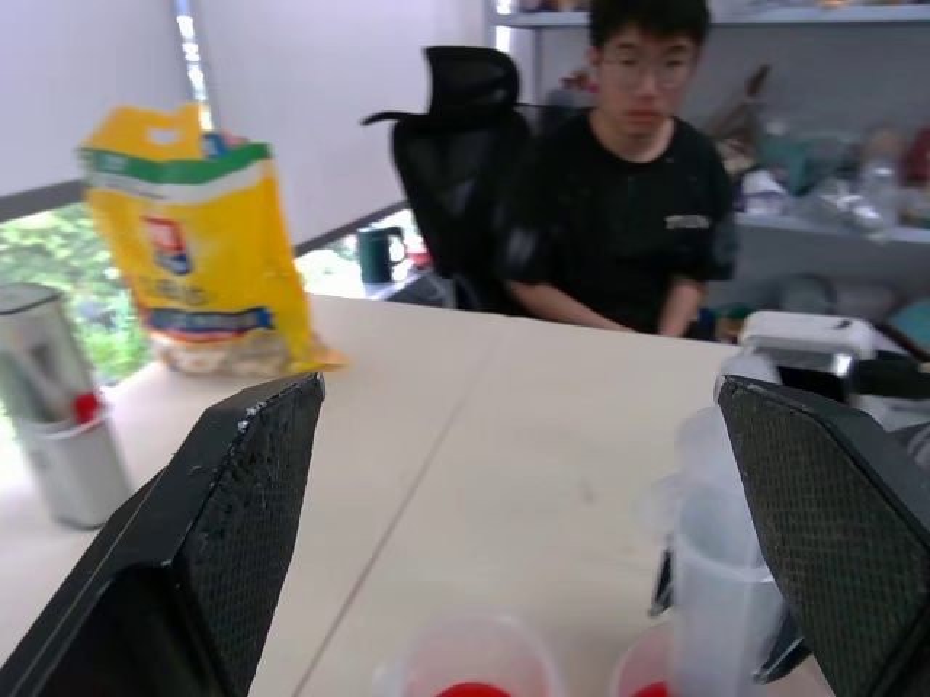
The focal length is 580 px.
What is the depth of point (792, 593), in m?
0.079
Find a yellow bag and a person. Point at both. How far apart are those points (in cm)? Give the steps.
Yellow bag: at (204, 241), depth ≈ 54.9 cm
Person: at (632, 202), depth ≈ 102.1 cm
Gap in the image plane ≈ 57.7 cm
Depth gap = 102.1 - 54.9 = 47.2 cm
Total distance = √(gap in the image plane² + depth gap²) = √(57.7² + 47.2²) = 74.5 cm
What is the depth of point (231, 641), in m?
0.065
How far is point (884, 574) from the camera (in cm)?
6.3
